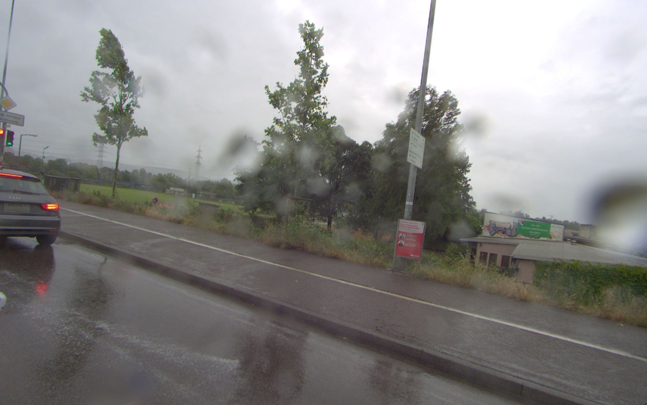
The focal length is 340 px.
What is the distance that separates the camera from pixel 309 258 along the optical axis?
8.89m

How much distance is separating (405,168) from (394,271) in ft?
86.7

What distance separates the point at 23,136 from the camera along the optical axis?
19.2 m

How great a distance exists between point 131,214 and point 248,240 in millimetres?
6310

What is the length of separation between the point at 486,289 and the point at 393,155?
92.3ft

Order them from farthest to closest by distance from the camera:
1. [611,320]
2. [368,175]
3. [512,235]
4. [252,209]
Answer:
[512,235]
[252,209]
[368,175]
[611,320]

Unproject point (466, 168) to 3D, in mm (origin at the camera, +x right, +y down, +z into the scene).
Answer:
(21756, -4955, 51619)

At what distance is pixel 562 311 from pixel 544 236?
49.6m

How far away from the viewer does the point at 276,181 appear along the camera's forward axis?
1690 inches

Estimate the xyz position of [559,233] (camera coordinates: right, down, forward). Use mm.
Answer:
(32929, 4101, 47027)

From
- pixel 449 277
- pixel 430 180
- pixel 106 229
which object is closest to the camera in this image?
pixel 449 277

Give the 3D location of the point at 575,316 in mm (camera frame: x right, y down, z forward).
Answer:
(4573, 1981, 6090)

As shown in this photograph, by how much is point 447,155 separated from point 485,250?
10.3m

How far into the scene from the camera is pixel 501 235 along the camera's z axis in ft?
166

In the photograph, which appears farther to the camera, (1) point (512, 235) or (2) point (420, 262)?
(1) point (512, 235)

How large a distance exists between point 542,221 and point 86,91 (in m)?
53.8

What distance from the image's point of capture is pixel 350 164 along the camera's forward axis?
39727 mm

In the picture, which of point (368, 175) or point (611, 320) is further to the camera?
point (368, 175)

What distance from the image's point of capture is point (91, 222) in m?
10.5

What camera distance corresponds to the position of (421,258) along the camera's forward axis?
8107 mm

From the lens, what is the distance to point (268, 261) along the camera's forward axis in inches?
307

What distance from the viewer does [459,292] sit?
6938 millimetres

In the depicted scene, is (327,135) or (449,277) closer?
(449,277)
